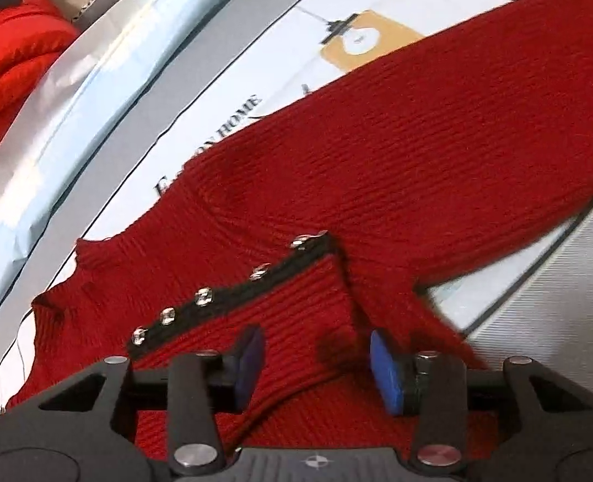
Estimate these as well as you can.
Please tell me the depth of point (6, 52) as seen from the camera. I need it in centimetres. Roughly is fine. Write numbers in words.
Answer:
forty-seven centimetres
Of point (577, 22) and point (0, 386), is the latter farther from the camera?
Answer:
yes
How much farther than point (577, 123) is point (363, 90) from the camera in centimetres? Roughly is fine. Write numbers in words.
Answer:
eight centimetres
Length of the straight line joining point (363, 90) and point (577, 123) in centimetres? Roughly is fine. Write numbers in words.
Answer:
fourteen centimetres
In this picture, how far from the camera is point (472, 44) in centimetres? Roughly is fine. Write numbers in words.
Answer:
twenty-two centimetres
I want to know how far point (406, 2) is from the camera. I need it in centimetres. Roughly is fine. Write numbers in words.
Answer:
twenty-eight centimetres
Can you measure point (577, 22) to point (6, 52) in centimetres? Roughly is fine. Write numbers in words.
Answer:
seventy centimetres
